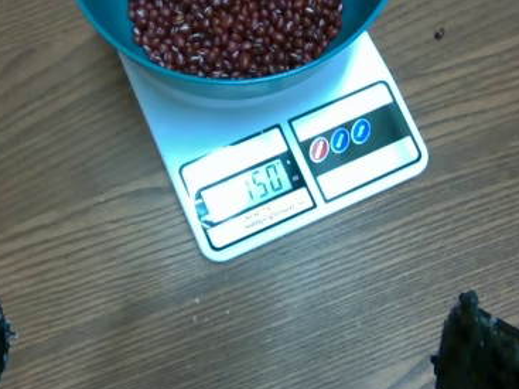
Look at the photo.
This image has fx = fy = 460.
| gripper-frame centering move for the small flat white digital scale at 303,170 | 0.04 meters right, 0.05 meters down |
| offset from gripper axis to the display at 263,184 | 0.02 meters right, 0.06 meters down |
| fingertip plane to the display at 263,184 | 0.17 meters |
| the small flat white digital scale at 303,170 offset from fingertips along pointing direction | 0.18 meters |
